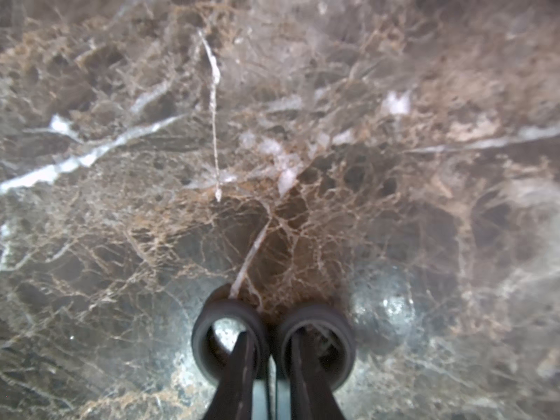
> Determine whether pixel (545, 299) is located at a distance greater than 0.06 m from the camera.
Yes
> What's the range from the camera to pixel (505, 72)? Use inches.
Approximately 3.1 in.
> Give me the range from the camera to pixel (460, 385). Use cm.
About 9.9 cm from the camera.
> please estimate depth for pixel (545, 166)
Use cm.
About 8.4 cm.
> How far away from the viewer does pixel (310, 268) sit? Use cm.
9.3 cm, roughly.
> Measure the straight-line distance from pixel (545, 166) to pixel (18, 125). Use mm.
It's about 193 mm.
